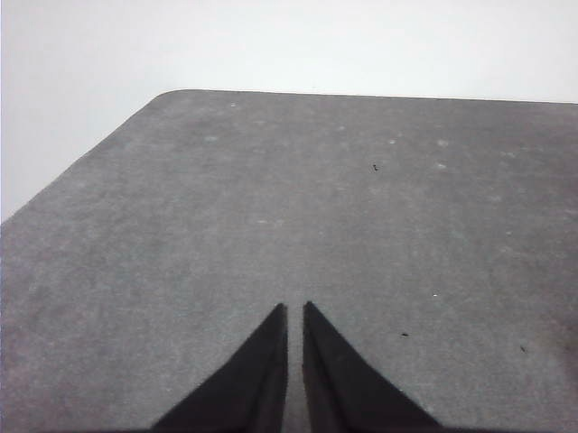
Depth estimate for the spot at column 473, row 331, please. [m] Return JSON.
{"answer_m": 0.272}
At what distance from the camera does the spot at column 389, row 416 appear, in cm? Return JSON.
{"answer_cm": 6.9}
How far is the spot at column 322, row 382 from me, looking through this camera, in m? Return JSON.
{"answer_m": 0.084}
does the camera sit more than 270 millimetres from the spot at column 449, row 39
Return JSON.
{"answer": true}
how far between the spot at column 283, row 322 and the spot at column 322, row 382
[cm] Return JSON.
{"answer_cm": 2.7}
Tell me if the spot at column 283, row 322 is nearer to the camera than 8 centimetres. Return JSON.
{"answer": false}
